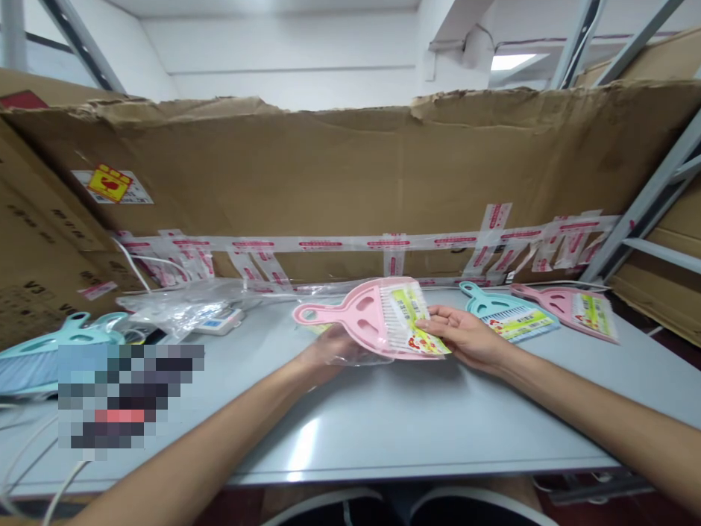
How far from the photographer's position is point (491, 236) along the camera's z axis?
17.36 inches

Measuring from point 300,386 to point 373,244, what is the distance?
319 millimetres

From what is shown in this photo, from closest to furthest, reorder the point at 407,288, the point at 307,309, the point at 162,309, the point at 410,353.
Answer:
the point at 410,353 → the point at 307,309 → the point at 407,288 → the point at 162,309

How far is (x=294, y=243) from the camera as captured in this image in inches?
19.04

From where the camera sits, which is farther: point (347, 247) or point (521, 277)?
point (521, 277)

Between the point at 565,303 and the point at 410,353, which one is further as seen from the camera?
the point at 565,303

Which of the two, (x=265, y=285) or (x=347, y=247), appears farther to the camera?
(x=265, y=285)

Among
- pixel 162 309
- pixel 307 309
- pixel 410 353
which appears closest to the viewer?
pixel 410 353

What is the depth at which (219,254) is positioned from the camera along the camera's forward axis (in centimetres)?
53.7

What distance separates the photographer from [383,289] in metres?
0.372

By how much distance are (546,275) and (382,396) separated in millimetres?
530

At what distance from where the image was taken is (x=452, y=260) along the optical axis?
0.500m

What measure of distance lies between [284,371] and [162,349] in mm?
264

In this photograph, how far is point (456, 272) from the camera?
0.543 m

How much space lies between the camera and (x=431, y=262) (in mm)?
507

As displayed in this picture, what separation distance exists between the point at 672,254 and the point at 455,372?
460 millimetres

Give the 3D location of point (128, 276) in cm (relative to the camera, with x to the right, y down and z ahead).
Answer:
(-49.6, 4.1, 60.7)

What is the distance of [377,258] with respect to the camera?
1.678 feet

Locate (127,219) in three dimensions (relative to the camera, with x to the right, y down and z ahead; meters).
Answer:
(-0.416, -0.108, 0.509)

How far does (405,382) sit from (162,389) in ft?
1.355

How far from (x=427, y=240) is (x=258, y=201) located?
1.036ft

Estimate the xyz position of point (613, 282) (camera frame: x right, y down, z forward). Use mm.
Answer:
(614, 59, 478)

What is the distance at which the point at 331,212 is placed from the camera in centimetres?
42.6
